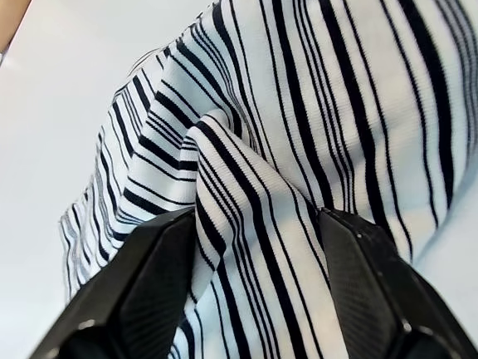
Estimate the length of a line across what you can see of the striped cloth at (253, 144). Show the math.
Real size: about 16.3 cm
Endpoints: (125, 84), (435, 229)
Apparent size = sqrt((435 - 125)^2 + (229 - 84)^2) = 342 px
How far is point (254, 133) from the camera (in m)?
0.109
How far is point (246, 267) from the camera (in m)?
0.100
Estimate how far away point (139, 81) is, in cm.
13.1
